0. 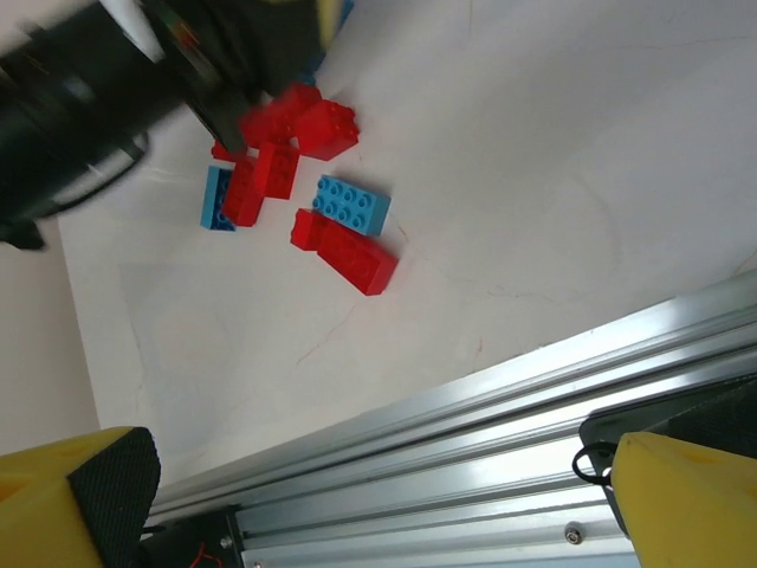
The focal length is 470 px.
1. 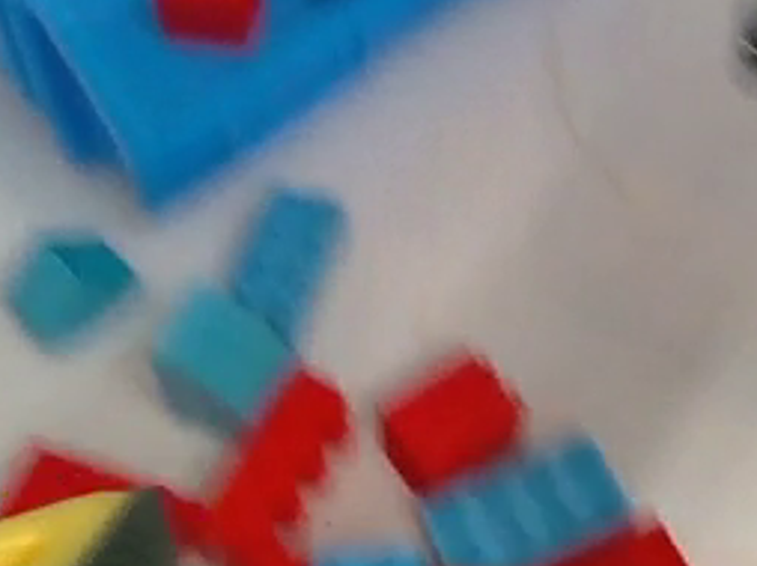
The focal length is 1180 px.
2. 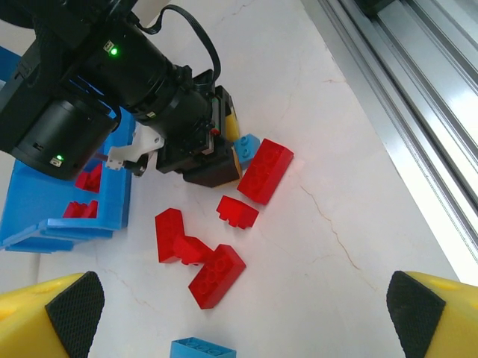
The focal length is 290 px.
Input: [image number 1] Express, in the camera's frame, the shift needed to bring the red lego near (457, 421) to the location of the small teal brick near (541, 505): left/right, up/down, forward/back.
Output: 0.028 m right, 0.026 m down, 0.006 m back
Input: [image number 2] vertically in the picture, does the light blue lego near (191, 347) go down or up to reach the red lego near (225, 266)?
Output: up
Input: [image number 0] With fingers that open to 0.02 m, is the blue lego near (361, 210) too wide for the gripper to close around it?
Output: yes
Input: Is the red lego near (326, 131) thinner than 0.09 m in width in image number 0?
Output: yes
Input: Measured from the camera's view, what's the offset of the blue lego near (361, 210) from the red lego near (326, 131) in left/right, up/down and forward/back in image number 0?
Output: 0.027 m right, 0.062 m down, 0.002 m back
